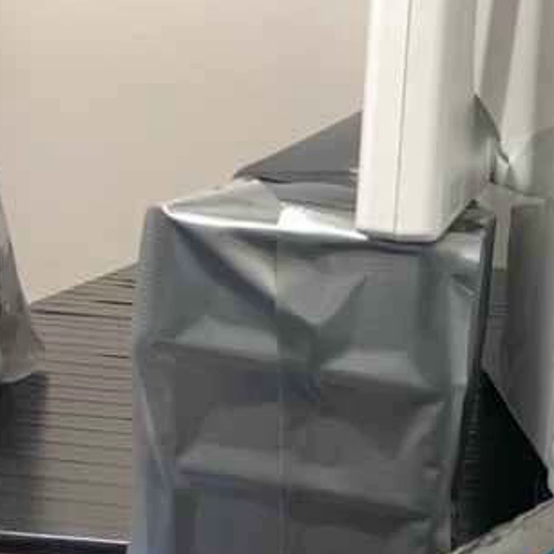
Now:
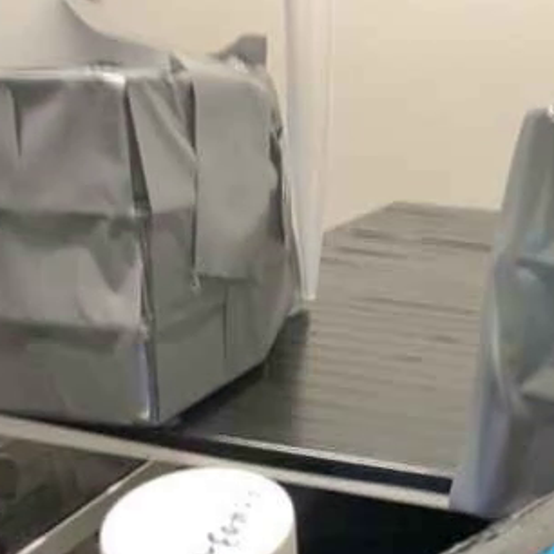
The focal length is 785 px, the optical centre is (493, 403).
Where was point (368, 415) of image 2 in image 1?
[75, 485]
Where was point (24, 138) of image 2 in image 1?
out of view
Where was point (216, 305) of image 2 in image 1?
out of view
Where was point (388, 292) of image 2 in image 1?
hidden
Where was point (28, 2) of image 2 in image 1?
out of view
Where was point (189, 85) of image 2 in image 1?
out of view
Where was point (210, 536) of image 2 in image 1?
out of view
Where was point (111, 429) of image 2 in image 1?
out of view
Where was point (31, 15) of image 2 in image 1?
out of view
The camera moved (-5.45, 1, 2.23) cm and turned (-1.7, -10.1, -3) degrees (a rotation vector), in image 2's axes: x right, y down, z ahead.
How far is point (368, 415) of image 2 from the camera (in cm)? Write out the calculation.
Same point in image 1: (75, 485)
Lens distortion: too large to triangulate
Estimated depth: about 29.8 cm
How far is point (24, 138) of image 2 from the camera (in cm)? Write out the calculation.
Same point in image 1: out of view, so can't triangulate
Estimated depth: about 24.1 cm
